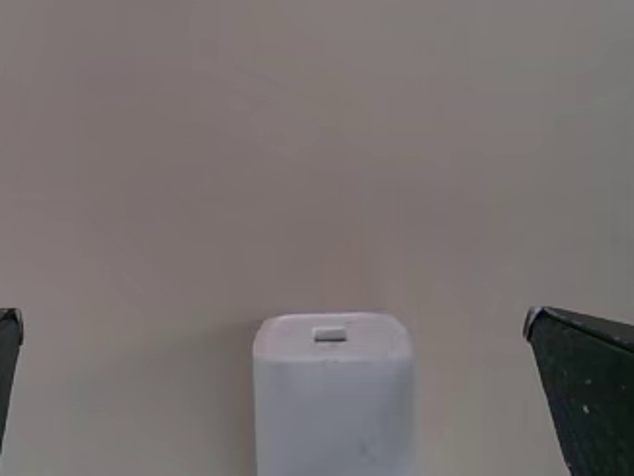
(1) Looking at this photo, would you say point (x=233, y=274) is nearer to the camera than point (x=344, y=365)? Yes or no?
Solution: No.
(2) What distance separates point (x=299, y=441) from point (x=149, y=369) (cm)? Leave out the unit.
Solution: 3.7
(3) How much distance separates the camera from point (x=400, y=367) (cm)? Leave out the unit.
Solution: 11.5
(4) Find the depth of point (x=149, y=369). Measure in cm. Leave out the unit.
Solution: 13.7
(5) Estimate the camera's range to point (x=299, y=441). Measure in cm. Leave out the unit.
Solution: 11.4
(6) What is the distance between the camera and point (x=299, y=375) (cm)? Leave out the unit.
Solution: 11.4
